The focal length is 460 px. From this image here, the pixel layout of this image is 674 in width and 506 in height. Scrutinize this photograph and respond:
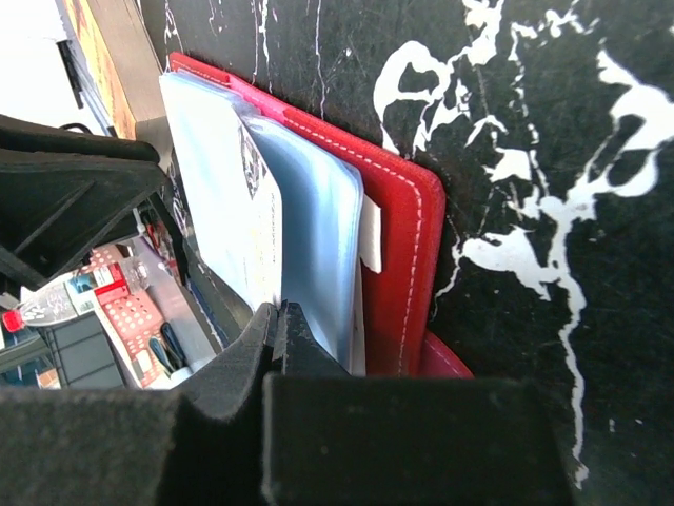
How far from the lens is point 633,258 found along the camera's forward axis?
6.6 cm

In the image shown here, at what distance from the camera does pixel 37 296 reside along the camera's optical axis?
0.710m

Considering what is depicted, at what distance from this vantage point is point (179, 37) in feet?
0.626

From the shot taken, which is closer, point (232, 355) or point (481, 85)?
point (481, 85)

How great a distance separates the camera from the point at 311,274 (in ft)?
0.449

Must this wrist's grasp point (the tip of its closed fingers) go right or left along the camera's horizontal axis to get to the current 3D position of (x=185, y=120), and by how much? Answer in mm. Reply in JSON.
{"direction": "left", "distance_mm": 41}

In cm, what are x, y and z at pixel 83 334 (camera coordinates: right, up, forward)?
(-144.1, -46.4, 247.7)

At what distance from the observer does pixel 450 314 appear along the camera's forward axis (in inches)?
4.14

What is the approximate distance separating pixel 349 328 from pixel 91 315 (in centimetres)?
284.6

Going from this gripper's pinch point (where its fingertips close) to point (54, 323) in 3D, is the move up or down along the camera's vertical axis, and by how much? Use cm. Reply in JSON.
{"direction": "down", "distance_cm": 9.7}

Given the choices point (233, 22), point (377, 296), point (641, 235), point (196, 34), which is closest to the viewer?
point (641, 235)

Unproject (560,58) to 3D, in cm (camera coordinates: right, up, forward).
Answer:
(3.0, 2.7, 6.5)

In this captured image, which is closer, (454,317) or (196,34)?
(454,317)

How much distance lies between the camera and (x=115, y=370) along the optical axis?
2336mm

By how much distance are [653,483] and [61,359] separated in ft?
9.281

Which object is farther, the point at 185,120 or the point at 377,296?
the point at 185,120

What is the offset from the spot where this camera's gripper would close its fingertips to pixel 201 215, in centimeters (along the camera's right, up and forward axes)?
(-4.3, 3.6, 5.7)

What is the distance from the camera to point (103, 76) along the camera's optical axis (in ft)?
0.878

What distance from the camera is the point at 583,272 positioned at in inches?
2.90

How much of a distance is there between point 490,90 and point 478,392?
5.7cm

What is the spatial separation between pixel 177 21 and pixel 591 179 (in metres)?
0.179

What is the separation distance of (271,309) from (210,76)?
9.5 centimetres

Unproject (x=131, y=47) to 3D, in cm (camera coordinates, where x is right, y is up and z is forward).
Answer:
(-10.4, 10.4, 22.3)

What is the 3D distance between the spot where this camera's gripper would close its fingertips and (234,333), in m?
0.180

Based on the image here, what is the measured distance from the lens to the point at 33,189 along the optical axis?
19.9cm

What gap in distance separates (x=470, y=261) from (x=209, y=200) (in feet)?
0.425

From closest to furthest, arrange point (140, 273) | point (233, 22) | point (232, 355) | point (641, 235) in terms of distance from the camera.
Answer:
point (641, 235)
point (232, 355)
point (233, 22)
point (140, 273)
